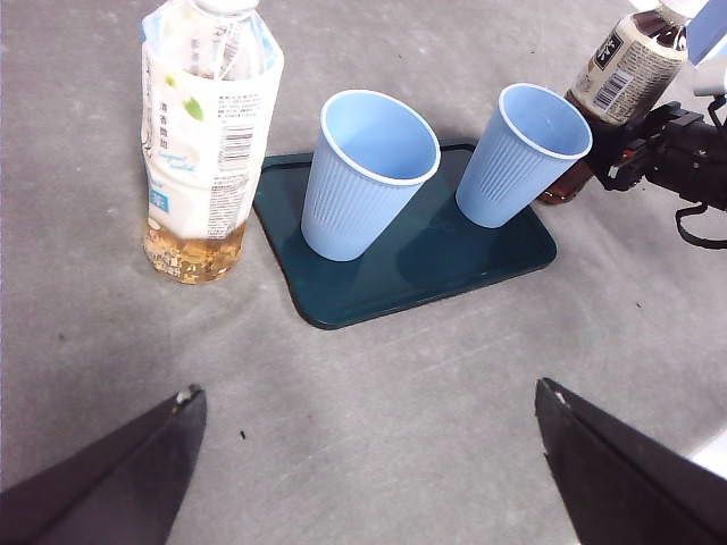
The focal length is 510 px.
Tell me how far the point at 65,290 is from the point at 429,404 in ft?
0.823

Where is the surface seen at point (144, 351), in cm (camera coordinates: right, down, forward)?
(-14.1, 4.8, 32.0)

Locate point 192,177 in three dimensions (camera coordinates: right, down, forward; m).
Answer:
(-0.093, -0.050, 0.268)

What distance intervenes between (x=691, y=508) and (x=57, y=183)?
15.79 inches

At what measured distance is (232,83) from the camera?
0.738 feet

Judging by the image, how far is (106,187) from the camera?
370mm

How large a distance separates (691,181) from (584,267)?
11.8 centimetres

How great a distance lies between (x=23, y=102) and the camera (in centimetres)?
38.4

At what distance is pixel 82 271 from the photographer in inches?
13.12

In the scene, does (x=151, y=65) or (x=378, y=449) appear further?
(x=378, y=449)

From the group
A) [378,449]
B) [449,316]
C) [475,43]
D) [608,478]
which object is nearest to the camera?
[608,478]

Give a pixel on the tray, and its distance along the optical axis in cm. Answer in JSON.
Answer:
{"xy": [375, 290], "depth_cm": 39.8}

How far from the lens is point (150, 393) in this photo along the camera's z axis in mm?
309

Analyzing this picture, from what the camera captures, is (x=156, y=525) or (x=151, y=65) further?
(x=151, y=65)

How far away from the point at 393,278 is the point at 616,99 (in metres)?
0.237

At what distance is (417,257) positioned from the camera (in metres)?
0.432

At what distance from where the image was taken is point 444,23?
2.168ft

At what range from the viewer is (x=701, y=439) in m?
0.437
